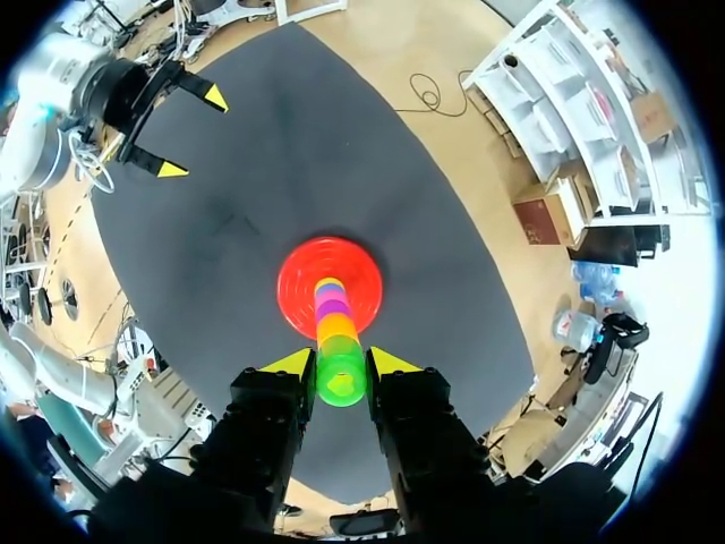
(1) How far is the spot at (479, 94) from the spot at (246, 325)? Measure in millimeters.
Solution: I get 1749 millimeters.
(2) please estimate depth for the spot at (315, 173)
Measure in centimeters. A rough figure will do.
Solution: 38 centimeters or so.
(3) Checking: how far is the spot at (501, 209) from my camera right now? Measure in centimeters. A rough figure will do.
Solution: 121 centimeters or so.
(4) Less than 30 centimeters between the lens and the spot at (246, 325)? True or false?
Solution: False.
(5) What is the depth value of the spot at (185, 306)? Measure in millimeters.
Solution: I'd say 370 millimeters.
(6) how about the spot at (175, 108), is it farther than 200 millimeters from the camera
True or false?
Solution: True.
